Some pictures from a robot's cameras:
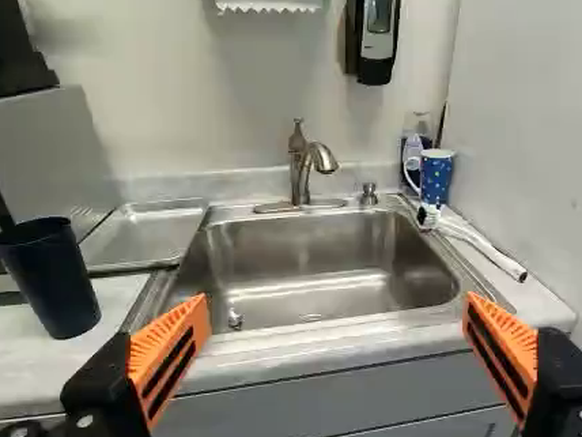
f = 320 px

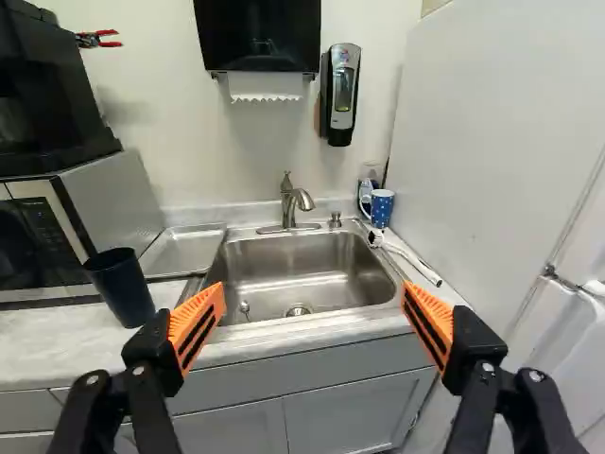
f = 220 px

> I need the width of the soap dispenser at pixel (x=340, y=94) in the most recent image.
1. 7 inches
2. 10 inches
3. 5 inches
3. 5 inches
